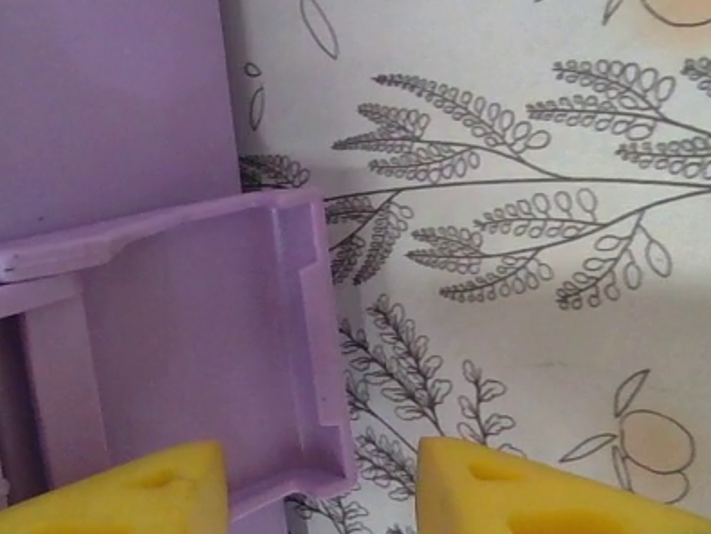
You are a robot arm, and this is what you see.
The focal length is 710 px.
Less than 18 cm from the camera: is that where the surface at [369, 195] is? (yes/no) yes
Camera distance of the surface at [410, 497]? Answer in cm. ~12.5 cm
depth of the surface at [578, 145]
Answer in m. ~0.096 m
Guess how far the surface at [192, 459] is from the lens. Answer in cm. ~8.5 cm
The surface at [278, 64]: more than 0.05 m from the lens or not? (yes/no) yes
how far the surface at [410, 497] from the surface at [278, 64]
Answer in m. ~0.078 m
